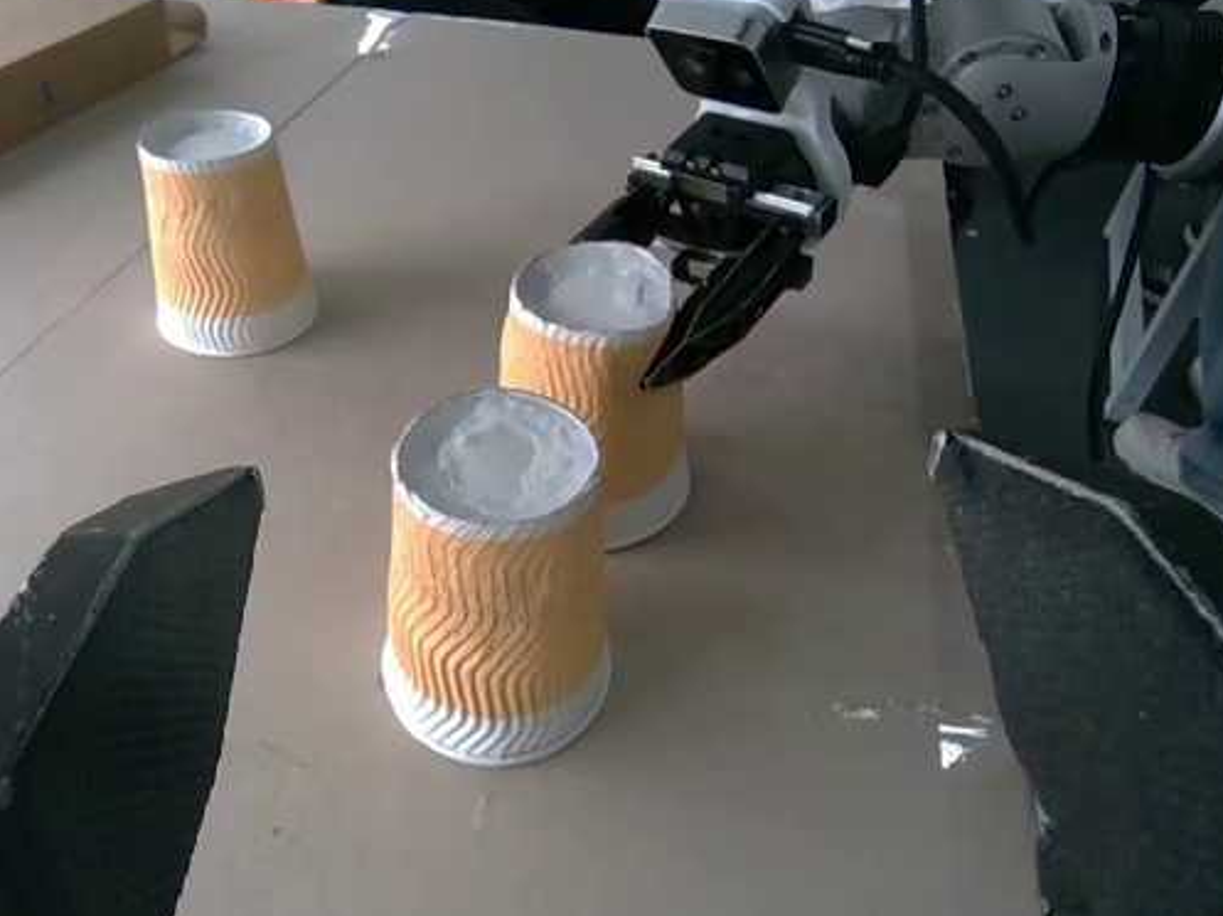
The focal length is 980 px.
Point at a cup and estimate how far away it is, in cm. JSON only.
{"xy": [232, 286], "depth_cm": 41.2}
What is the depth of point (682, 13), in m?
0.301
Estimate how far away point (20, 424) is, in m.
0.387
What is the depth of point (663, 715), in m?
0.285
